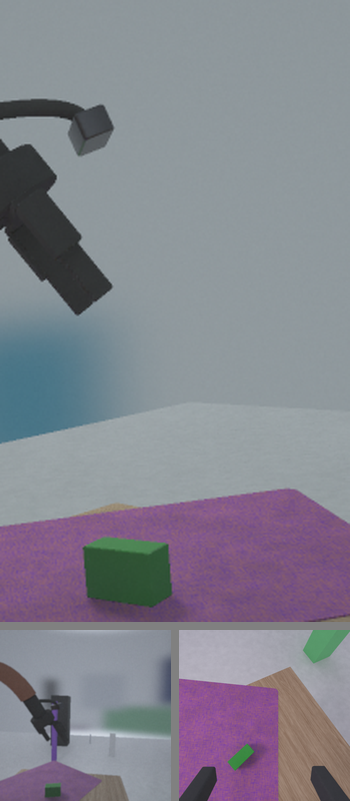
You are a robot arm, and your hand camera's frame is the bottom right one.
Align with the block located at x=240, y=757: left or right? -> Left.
